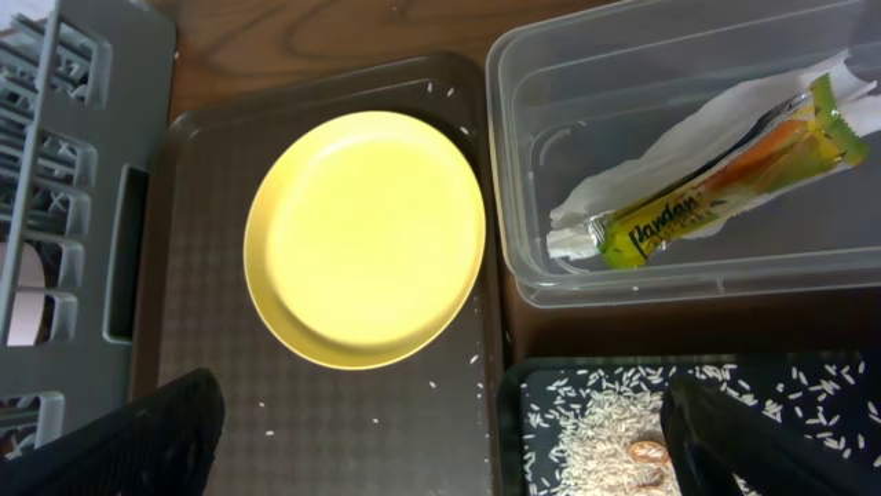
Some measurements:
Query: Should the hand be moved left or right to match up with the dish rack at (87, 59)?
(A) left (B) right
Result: (A)
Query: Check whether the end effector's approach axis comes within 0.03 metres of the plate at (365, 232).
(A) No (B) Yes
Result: (A)
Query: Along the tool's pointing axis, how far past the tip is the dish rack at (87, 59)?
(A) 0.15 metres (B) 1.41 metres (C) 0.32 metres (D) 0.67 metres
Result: (C)
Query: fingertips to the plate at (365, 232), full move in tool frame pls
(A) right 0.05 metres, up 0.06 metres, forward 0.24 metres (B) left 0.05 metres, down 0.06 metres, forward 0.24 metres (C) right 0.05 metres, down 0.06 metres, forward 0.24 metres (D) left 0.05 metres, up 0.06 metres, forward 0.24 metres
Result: (B)
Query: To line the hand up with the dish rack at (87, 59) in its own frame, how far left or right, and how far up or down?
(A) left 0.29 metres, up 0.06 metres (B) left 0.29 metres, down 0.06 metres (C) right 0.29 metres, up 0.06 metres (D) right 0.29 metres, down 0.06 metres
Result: (A)
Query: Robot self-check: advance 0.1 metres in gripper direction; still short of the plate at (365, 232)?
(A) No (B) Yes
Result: (B)
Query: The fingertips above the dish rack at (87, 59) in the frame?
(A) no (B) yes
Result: (A)
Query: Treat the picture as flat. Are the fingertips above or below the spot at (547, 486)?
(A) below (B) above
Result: (B)
